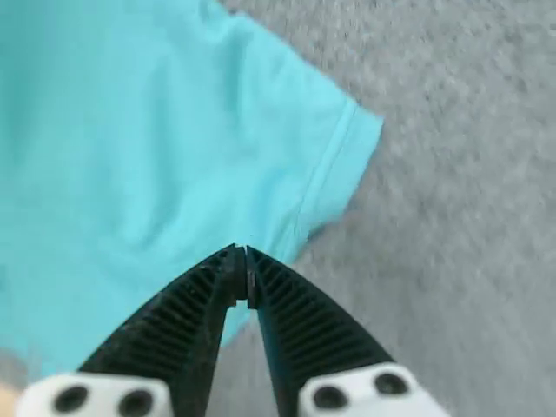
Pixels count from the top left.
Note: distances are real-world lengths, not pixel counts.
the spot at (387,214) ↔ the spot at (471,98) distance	92 millimetres
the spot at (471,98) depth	256 millimetres
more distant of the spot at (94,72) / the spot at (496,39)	the spot at (496,39)
